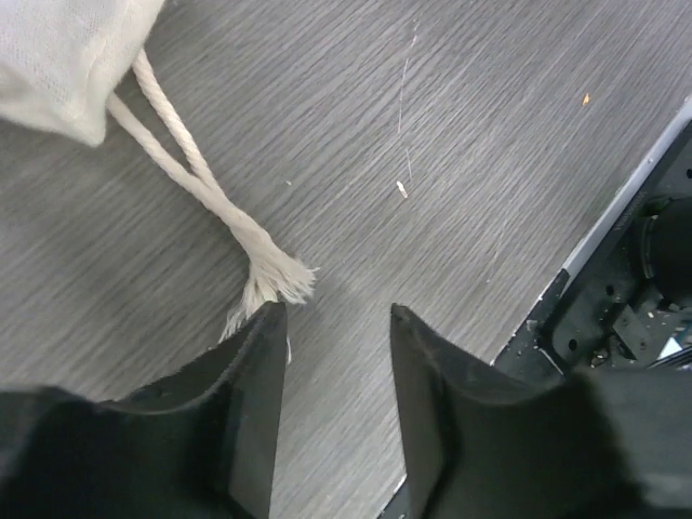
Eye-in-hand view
depth offset point column 314, row 433 relative to point column 97, row 229: 0.025 m
point column 124, row 94 camera range: 0.161 m
nearer of point column 194, row 477 and point column 209, row 296: Point column 194, row 477
Euclidean point column 209, row 296–point column 194, row 477: 0.115 m
